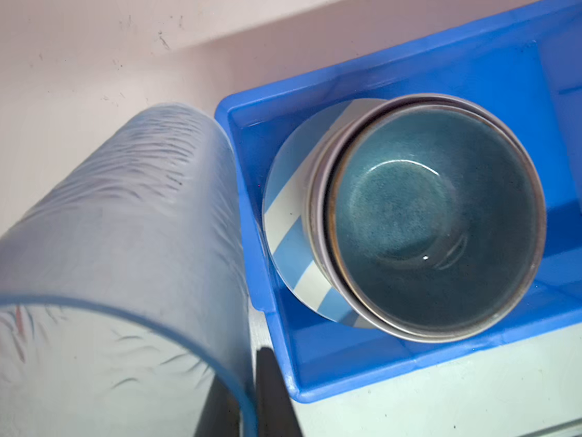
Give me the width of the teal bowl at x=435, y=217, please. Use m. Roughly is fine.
0.14 metres or so.
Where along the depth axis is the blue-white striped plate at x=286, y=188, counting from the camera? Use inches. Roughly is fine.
13 inches.
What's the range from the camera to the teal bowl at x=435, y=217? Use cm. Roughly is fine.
Approximately 28 centimetres.
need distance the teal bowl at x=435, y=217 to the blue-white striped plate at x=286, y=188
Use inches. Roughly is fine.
Somewhere around 5 inches.
